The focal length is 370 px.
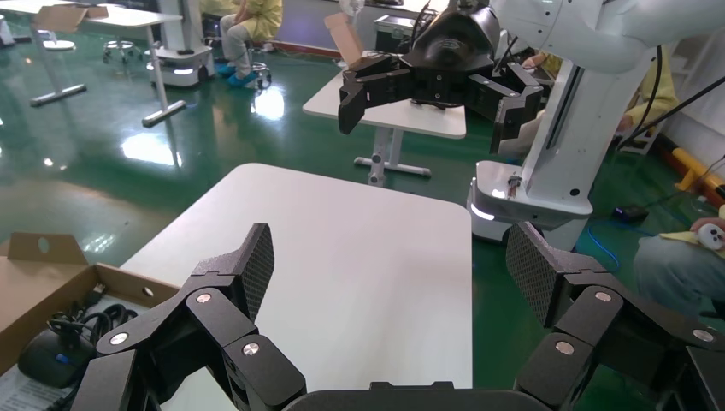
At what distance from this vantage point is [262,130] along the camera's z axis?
122.63 inches

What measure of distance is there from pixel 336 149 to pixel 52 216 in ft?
5.955

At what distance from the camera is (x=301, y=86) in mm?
4258

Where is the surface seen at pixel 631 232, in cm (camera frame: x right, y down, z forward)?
(175.6, 14.7, 241.8)

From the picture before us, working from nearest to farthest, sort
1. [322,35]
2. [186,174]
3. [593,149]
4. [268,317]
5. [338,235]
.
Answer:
[268,317]
[338,235]
[593,149]
[186,174]
[322,35]

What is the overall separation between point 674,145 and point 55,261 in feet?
14.681

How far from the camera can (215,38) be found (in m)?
4.150

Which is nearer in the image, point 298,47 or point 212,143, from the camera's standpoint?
point 212,143

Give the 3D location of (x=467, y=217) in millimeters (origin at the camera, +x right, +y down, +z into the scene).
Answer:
(241, 18, 864)

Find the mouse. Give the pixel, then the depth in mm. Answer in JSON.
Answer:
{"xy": [44, 354], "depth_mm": 438}

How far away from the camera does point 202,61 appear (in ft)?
12.341

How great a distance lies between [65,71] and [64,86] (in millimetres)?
640

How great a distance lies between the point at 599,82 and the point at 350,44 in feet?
3.560

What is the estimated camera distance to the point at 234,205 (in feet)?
2.700

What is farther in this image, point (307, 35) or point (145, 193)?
point (307, 35)

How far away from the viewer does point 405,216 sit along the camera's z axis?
849 millimetres

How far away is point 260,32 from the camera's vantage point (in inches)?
145.24

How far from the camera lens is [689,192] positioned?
2996 millimetres
